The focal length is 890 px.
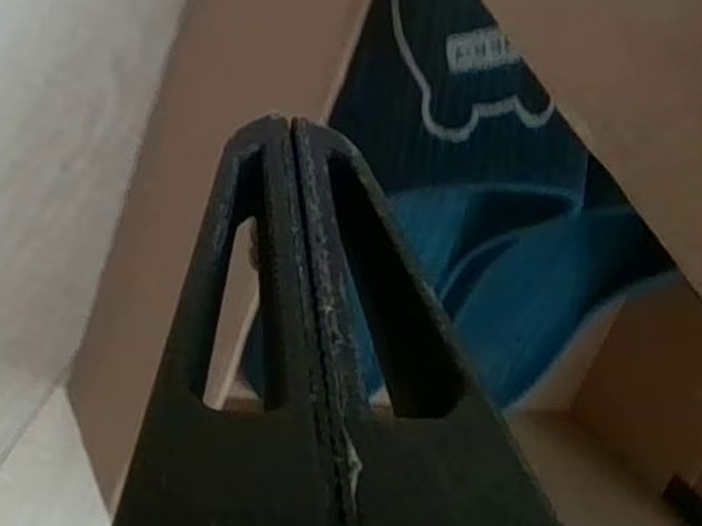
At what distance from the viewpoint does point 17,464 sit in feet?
1.388

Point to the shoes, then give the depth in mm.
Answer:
(471, 91), 341 mm

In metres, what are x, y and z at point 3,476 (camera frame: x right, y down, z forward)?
(-0.170, 0.105, 0.422)

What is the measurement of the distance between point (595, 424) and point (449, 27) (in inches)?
11.21

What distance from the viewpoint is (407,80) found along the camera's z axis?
33.7cm

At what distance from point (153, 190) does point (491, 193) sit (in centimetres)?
13.5

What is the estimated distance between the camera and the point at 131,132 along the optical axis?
36.9 centimetres

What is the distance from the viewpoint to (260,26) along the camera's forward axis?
0.299 m

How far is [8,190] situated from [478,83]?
0.195 metres

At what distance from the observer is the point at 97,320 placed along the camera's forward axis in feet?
1.293

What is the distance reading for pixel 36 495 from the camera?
439 millimetres

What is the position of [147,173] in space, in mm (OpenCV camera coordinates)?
(-86, -38, 365)

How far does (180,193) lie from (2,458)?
0.181m

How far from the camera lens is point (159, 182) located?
1.156 ft

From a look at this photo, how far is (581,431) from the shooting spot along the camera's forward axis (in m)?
0.536
